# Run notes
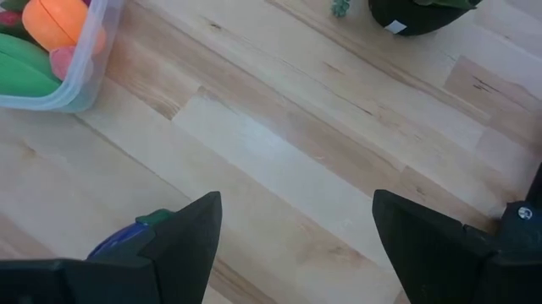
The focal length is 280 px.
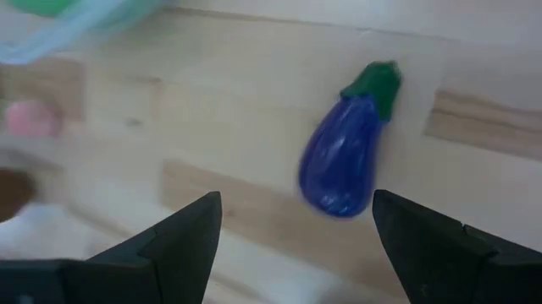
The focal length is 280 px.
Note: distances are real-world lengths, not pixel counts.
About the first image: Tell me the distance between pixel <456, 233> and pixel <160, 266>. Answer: 0.072 metres
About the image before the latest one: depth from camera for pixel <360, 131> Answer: 0.249 metres
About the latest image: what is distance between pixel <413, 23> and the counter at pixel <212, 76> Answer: 0.109 metres
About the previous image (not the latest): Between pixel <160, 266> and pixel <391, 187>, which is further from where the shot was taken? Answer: Pixel <391, 187>
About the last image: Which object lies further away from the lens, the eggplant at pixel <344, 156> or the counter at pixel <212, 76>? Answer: The counter
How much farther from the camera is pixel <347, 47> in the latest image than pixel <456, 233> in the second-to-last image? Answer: 0.067 metres
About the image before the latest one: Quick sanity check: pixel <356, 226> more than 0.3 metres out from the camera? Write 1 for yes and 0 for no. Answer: 0
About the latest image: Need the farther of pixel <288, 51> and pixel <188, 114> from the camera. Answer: Pixel <188, 114>
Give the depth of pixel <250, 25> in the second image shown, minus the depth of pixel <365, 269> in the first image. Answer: -0.069 metres
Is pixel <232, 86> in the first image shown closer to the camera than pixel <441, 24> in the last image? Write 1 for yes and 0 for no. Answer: 0
